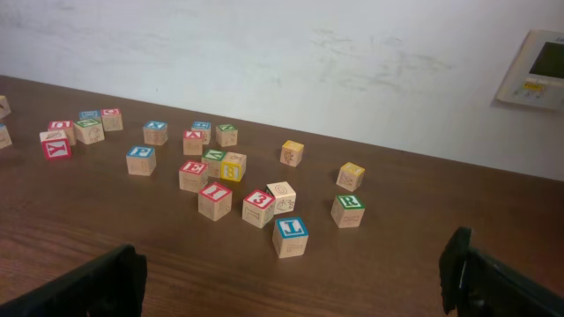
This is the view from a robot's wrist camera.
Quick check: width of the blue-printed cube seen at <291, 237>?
Just about 4.0 centimetres.
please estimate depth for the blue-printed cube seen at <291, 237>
I'd estimate 30.2 centimetres.
